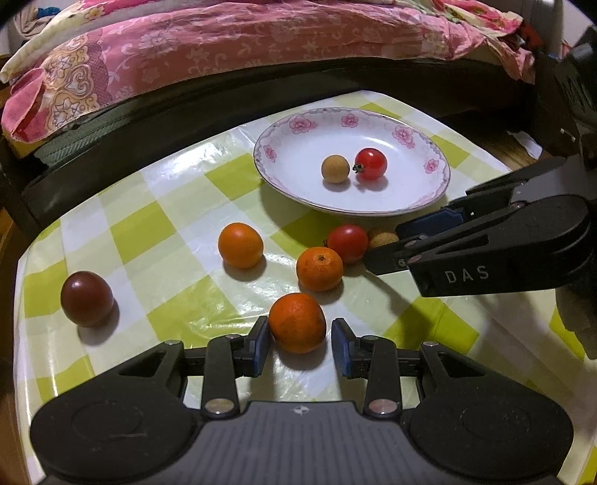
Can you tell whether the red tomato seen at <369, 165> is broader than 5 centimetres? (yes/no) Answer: No
